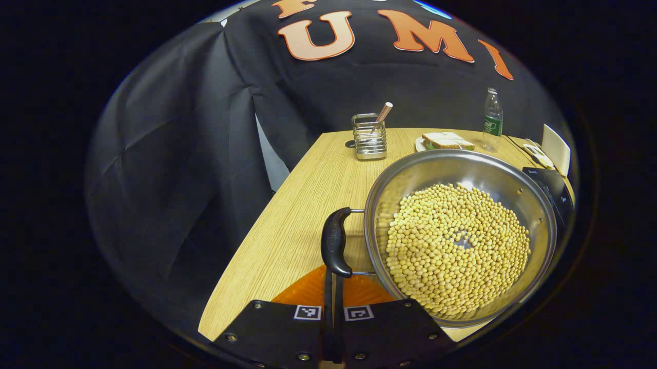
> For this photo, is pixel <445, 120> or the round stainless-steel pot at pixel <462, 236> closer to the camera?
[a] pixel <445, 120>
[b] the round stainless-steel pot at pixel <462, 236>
b
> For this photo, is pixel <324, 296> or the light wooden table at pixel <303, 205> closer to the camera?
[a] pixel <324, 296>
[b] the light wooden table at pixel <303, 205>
a
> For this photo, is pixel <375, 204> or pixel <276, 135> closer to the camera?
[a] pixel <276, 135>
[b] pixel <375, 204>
b
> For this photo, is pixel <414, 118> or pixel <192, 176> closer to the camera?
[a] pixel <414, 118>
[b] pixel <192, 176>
b
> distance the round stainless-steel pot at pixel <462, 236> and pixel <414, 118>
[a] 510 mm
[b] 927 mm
a
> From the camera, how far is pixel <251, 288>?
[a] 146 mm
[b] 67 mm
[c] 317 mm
a
